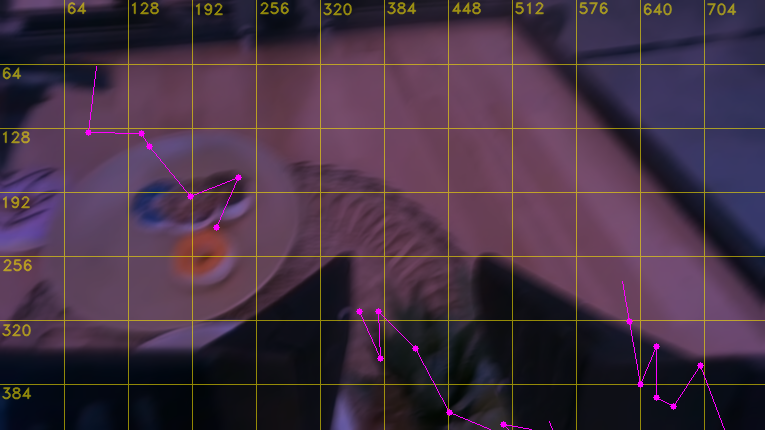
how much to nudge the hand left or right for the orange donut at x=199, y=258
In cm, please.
Left: 15.7 centimetres.
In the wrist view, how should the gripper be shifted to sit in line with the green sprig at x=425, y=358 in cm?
Right: 1.4 centimetres, down: 9.2 centimetres.
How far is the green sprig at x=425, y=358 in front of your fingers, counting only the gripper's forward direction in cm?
7.5 centimetres.
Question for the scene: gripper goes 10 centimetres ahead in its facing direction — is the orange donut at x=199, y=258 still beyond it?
Yep.
